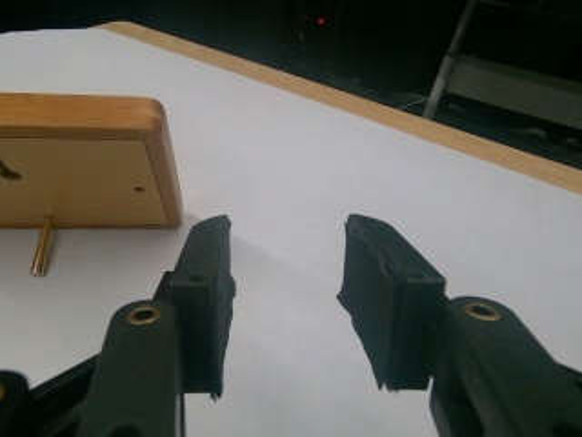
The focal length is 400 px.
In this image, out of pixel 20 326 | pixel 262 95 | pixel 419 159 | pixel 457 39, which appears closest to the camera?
pixel 20 326

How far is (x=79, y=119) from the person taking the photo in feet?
0.561

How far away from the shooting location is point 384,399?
212 millimetres

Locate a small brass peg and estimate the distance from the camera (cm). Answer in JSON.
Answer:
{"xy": [40, 248], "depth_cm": 24.0}

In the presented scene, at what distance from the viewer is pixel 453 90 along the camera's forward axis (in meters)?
1.624

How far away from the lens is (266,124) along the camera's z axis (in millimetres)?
417

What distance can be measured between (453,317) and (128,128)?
158 millimetres

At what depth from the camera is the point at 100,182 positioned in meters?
0.214

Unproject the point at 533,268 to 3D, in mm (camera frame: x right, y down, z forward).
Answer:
(176, 36, 304)

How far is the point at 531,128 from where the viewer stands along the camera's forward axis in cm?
191.0

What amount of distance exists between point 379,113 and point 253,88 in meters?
0.157

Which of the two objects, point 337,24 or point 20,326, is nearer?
point 20,326

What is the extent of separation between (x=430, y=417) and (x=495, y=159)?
314 mm

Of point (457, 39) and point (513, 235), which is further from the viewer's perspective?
point (457, 39)

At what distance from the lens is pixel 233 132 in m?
0.398

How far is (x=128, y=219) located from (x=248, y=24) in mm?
1453

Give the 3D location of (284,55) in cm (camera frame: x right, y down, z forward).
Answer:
(-3.4, -76.2, 185.1)

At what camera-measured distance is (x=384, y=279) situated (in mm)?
79
